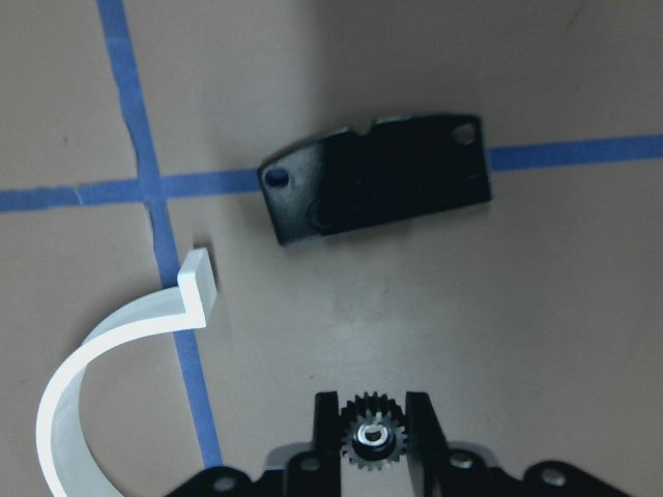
### Does the spot at pixel (x=330, y=184) or the small black bearing gear sit farther from the camera? Reply in plain English.
Of the spot at pixel (x=330, y=184) and the small black bearing gear, the more distant from the viewpoint is the spot at pixel (x=330, y=184).

